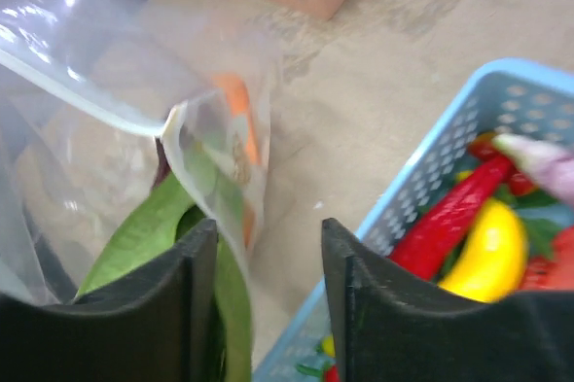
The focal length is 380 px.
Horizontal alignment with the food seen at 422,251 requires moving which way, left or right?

right

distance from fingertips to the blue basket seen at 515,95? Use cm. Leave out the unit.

18.8

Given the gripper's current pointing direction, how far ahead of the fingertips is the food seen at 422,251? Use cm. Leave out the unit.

4.1

